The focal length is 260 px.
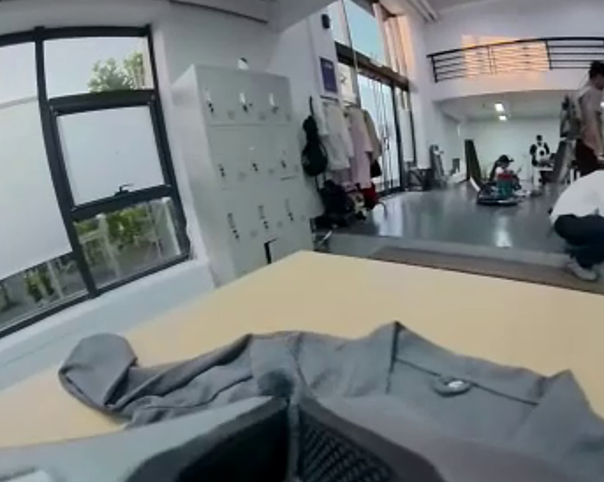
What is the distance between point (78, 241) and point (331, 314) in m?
2.145

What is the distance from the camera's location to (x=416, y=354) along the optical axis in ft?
0.878

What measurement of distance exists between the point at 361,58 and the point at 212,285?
4.624 metres

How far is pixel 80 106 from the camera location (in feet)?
5.181

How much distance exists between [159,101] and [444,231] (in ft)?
9.509

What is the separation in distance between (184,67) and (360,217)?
2558 millimetres

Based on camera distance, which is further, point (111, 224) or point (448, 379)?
point (111, 224)

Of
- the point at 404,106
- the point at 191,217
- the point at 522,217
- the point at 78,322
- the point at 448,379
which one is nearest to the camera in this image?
the point at 448,379

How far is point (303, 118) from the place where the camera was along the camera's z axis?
2.966m

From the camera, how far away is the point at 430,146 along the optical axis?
580.9 centimetres

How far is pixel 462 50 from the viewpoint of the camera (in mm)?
5219

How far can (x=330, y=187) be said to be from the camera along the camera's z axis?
303.9 centimetres

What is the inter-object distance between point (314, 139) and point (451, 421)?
292.1 cm

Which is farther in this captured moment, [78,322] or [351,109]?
[351,109]

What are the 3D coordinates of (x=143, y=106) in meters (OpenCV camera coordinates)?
(-1.340, -1.186, 1.978)

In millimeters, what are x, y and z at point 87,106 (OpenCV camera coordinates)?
(-1634, -1084, 1619)

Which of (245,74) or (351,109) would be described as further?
(351,109)

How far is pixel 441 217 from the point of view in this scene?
305.7 cm

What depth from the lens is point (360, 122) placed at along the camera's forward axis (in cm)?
306.4

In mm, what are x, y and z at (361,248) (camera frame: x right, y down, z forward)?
(619, 77, 2707)

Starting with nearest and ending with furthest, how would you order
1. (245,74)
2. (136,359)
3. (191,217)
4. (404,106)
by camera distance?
1. (136,359)
2. (245,74)
3. (191,217)
4. (404,106)

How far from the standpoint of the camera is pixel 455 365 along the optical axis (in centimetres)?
24.3

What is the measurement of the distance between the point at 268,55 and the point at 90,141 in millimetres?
1940
